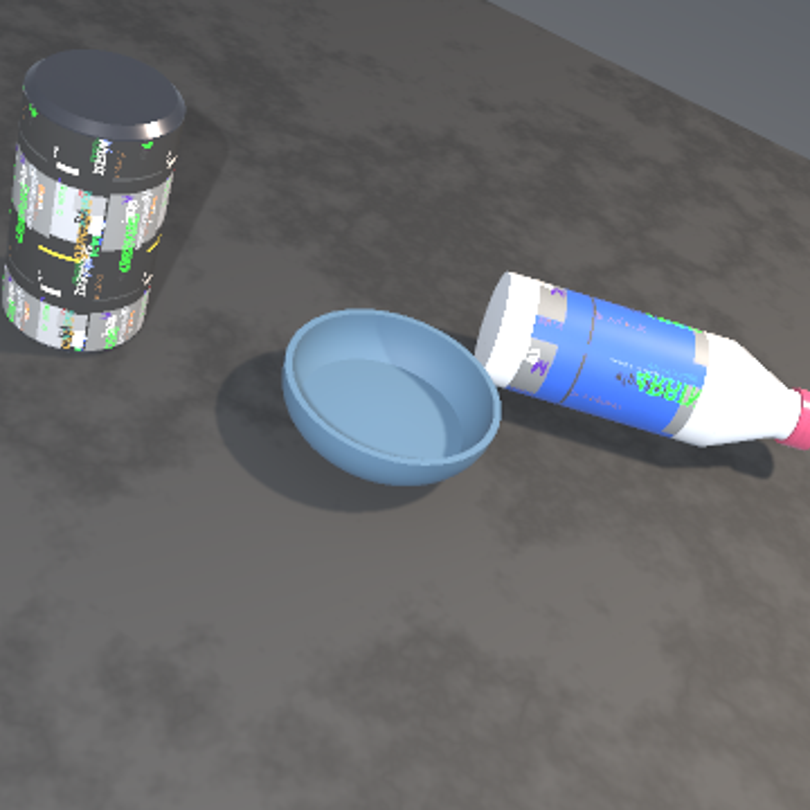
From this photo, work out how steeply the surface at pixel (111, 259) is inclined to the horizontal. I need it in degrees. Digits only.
90
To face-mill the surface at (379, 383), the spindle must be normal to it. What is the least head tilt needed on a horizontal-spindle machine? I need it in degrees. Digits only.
90
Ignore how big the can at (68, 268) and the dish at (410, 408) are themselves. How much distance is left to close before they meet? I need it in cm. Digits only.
7.0
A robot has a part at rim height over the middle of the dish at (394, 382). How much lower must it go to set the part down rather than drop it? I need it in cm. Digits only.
2.2
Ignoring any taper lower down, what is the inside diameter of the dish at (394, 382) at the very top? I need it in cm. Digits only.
9.6
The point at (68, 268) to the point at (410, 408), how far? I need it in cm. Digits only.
17.2
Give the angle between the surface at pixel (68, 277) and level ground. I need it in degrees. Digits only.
90
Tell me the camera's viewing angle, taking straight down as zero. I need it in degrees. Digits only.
50
